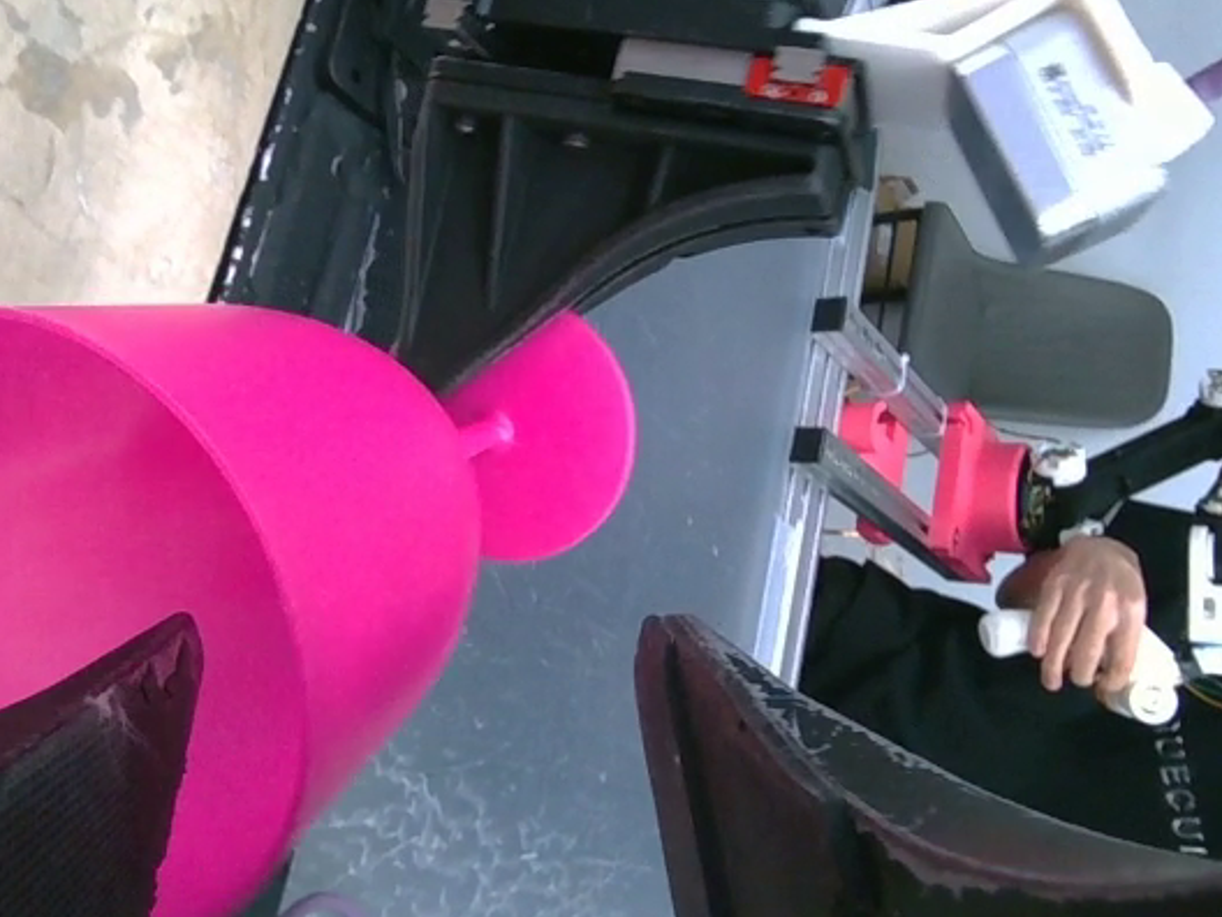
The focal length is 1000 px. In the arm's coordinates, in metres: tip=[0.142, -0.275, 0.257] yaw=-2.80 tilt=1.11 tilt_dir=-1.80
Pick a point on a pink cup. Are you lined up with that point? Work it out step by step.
Pink cup: pixel (84, 471)
Spot straight below the gripper: (425, 634)
Error right in the picture ≈ -0.031 m
Error up in the picture ≈ 0.025 m
Picture right, in the arm's axes = (cos(yaw), sin(yaw)) = (cos(-2.80), sin(-2.80)) = (-0.942, -0.335)
Picture up, in the arm's axes = (-sin(yaw), cos(yaw)) = (0.335, -0.942)
Move = error right × picture right + error up × picture up = -0.031 × (-0.942, -0.335) + 0.025 × (0.335, -0.942) = (0.038, -0.013) m
Goal = tip + move = (0.142, -0.275) + (0.038, -0.013) = (0.180, -0.288) m
Distance to move = √(0.038² + (-0.013)²) = 0.040 m
Lined up (within 0.02 m)? 0.040 ≥ 0.02, so no
